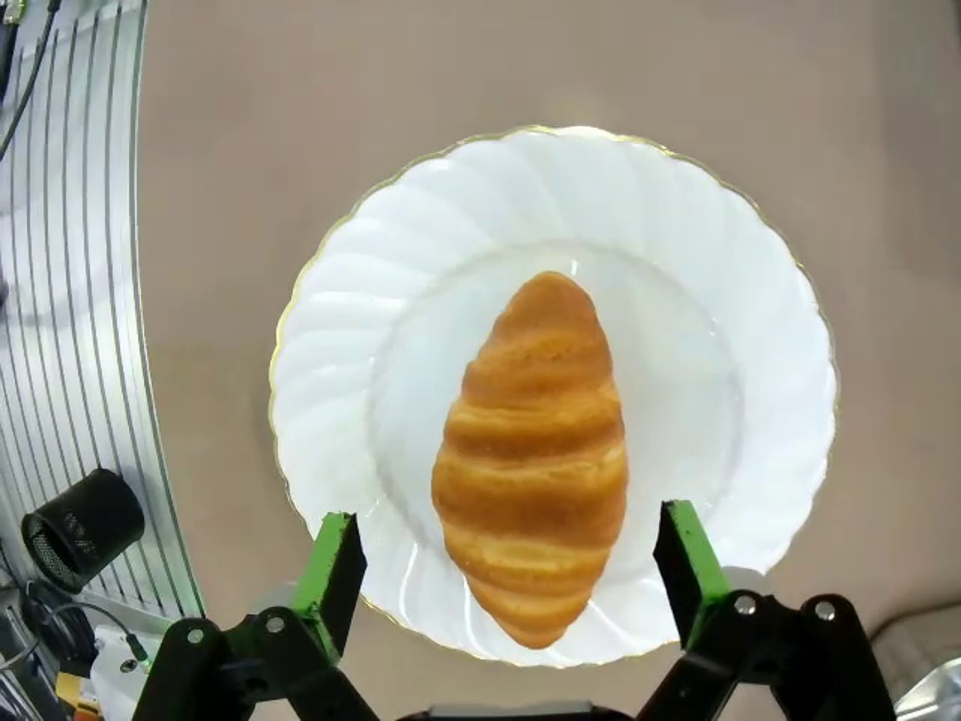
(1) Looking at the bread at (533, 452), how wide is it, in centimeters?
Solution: 6.3
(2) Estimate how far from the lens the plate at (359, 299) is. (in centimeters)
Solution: 19.3
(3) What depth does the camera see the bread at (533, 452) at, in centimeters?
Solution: 16.4
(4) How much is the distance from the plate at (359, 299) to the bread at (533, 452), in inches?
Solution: 3.3
